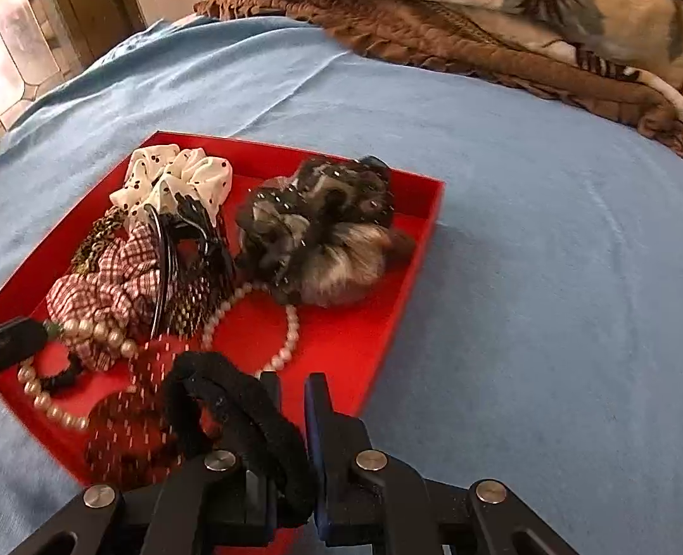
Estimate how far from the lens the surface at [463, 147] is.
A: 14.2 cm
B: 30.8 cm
B
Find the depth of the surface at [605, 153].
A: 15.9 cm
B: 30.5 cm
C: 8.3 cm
B
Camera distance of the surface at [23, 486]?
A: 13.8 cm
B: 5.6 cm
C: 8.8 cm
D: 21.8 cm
A
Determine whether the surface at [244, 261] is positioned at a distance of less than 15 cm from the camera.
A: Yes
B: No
B
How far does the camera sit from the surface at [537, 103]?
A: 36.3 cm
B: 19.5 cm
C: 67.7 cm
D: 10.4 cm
A
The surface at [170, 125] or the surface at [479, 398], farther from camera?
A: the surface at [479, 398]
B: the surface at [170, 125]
B
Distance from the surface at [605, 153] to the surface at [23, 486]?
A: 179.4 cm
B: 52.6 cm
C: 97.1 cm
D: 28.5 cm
B
